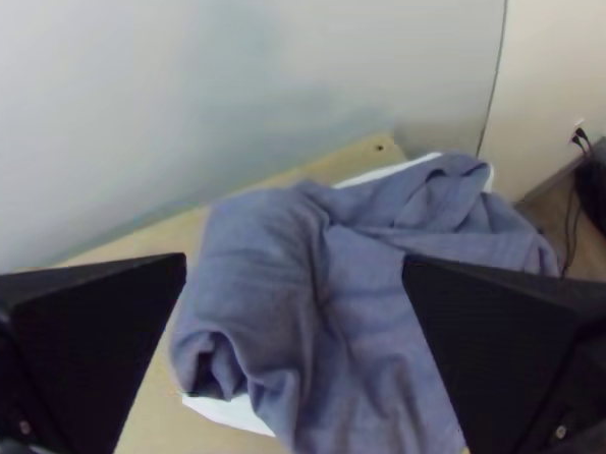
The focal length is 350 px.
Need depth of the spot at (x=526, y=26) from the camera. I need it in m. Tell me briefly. The spot at (x=526, y=26) has a depth from the camera of 0.44 meters.
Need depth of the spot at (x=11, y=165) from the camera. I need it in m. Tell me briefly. The spot at (x=11, y=165) has a depth from the camera of 0.31 meters.
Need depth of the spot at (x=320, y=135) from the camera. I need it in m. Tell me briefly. The spot at (x=320, y=135) has a depth from the camera of 0.47 meters.
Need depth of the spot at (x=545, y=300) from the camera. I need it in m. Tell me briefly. The spot at (x=545, y=300) has a depth from the camera of 0.05 meters.
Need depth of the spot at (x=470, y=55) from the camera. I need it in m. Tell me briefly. The spot at (x=470, y=55) has a depth from the camera of 0.45 meters.
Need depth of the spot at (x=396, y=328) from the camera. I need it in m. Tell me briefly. The spot at (x=396, y=328) has a depth from the camera of 0.22 meters.
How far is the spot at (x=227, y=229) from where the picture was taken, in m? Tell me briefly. In camera coordinates, the spot at (x=227, y=229) has a depth of 0.24 meters.
